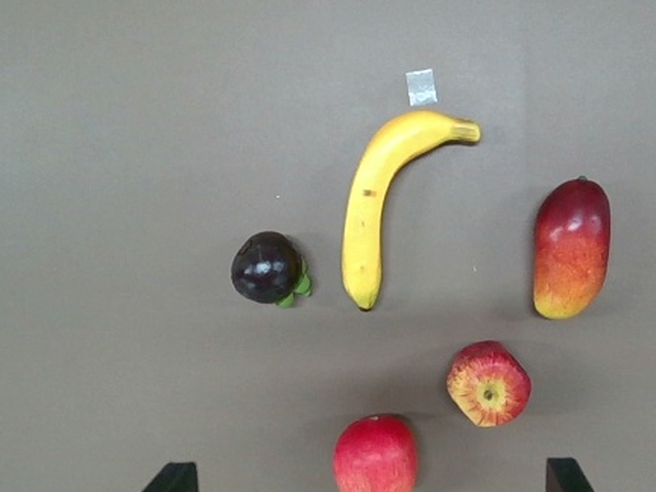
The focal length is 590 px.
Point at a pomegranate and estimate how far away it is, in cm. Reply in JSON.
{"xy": [375, 456], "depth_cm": 49.9}
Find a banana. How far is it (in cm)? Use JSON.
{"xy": [416, 131], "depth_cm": 49.3}
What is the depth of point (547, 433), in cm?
55.6
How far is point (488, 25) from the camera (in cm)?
51.4
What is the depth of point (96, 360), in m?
0.565
